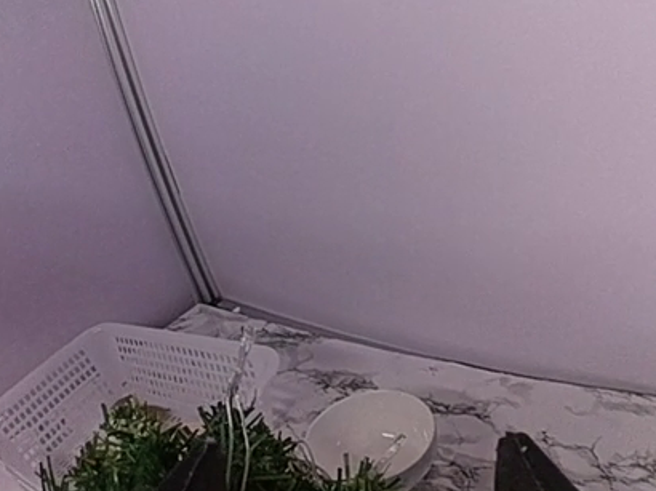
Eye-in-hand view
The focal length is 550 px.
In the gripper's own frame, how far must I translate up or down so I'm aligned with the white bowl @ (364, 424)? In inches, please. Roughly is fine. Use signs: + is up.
-13

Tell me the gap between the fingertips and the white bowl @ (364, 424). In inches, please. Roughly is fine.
17

